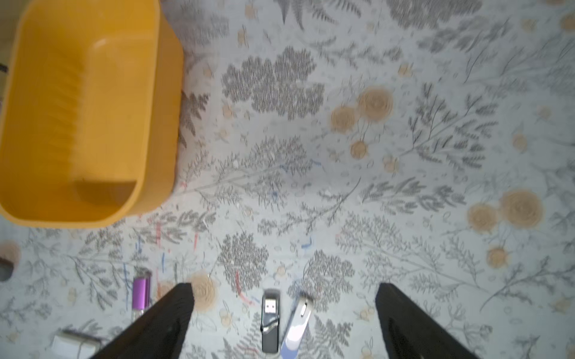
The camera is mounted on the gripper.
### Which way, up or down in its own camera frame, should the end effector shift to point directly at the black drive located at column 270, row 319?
down

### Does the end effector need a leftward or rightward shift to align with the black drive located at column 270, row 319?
left

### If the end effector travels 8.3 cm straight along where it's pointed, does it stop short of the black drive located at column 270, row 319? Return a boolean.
false

